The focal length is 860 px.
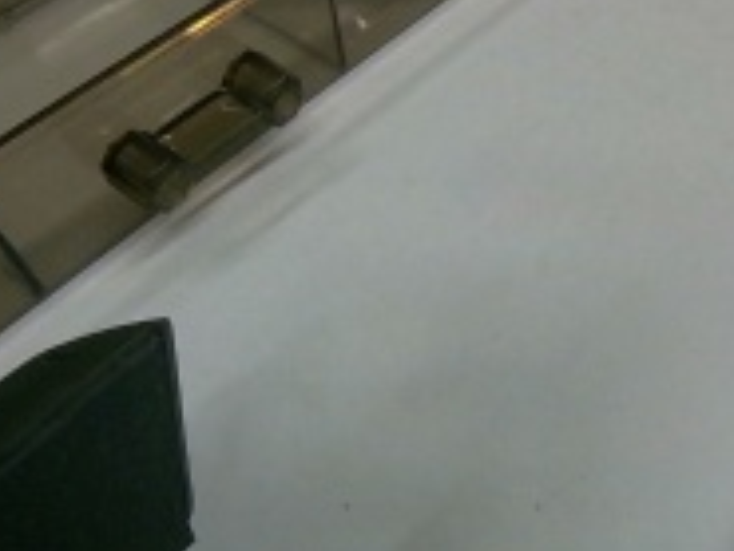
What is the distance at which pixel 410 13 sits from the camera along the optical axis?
0.184 m

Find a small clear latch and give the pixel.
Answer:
[204, 132]

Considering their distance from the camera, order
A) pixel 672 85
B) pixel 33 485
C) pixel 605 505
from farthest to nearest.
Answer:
pixel 672 85 > pixel 605 505 > pixel 33 485

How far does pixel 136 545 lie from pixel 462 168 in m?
0.101

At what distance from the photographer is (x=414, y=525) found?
0.402 feet

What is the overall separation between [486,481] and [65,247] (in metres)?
0.079

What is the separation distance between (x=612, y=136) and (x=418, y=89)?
0.040 m

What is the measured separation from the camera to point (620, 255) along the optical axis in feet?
0.479

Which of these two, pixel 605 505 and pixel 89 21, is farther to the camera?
pixel 89 21

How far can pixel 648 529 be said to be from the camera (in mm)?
117

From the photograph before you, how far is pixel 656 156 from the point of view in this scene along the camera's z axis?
15.8 centimetres

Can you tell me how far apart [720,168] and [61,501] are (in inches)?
5.08

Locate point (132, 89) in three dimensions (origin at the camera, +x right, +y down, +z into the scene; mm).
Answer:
(-35, -29, 143)

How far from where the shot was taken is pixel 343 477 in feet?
0.421

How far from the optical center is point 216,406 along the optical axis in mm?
138

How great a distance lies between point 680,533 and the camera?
0.382ft

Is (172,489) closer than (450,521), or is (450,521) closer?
(172,489)

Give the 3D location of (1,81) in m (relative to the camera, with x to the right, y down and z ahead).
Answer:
(-0.071, -0.038, 0.188)
